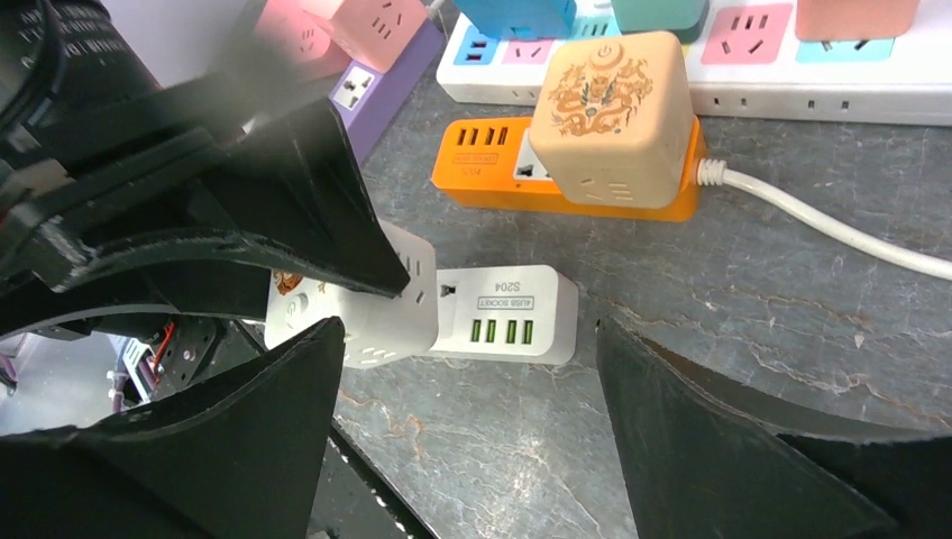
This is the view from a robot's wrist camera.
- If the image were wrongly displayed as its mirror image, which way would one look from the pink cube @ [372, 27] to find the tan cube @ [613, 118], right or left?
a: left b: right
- a: left
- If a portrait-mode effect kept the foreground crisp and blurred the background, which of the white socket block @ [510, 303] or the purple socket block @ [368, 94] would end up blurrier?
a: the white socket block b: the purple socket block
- b: the purple socket block
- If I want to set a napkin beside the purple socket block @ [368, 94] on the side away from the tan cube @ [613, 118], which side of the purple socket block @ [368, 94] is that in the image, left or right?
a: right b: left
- b: left
